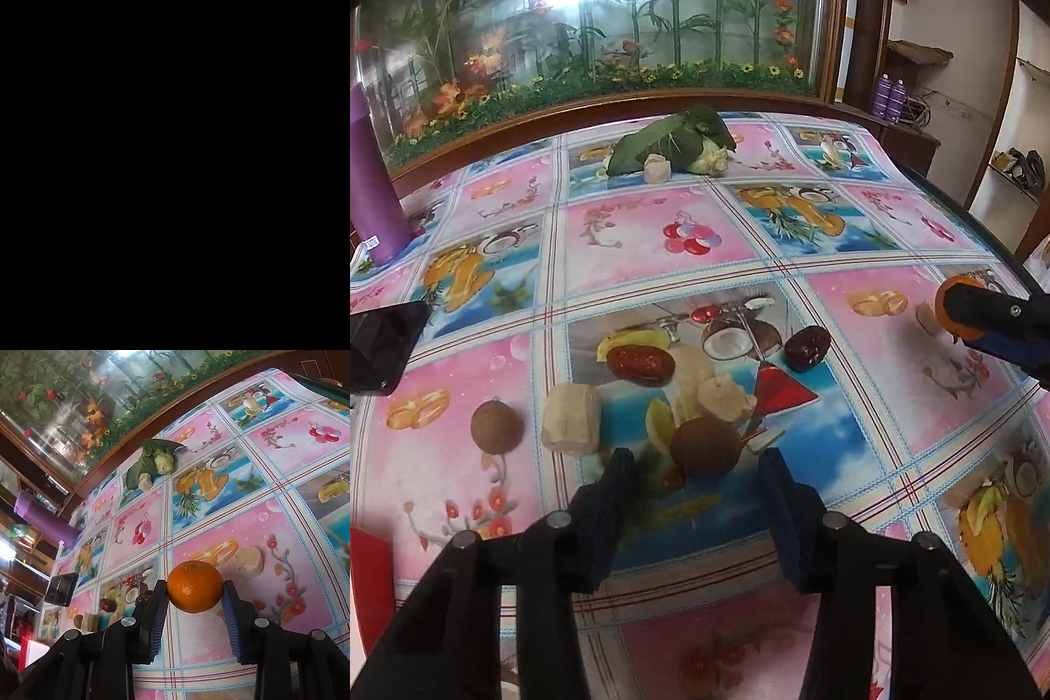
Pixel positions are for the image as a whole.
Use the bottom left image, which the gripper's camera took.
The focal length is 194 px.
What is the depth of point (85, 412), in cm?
93.1
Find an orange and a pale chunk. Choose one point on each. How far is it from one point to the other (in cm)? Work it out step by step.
Orange: pixel (195, 587), depth ≈ 10.8 cm
Pale chunk: pixel (249, 559), depth ≈ 16.0 cm
Difference in the image plane ≈ 4.8 cm
Depth difference = 16.0 − 10.8 = 5.2 cm
Distance = √(difference in the image plane² + depth difference²) = √(4.8² + 5.2²) = 7.1 cm
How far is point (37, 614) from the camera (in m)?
2.621
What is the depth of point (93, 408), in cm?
92.1
